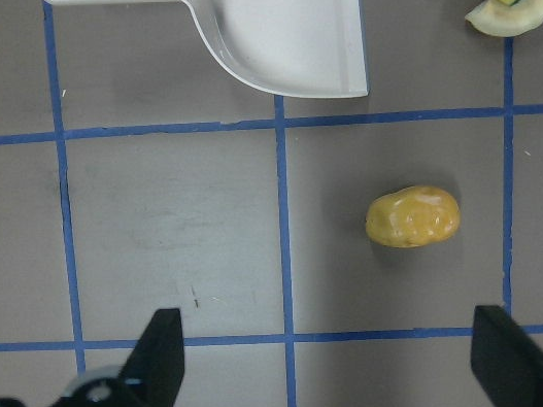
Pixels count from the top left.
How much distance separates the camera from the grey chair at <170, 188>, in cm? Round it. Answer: I'd need a view that shows the grey chair, and this one doesn't.
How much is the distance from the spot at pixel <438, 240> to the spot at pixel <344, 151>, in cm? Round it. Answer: Close to 14 cm.
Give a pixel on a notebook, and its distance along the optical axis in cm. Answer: This photo doesn't show any notebook.
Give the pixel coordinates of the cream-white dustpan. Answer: <283, 27>
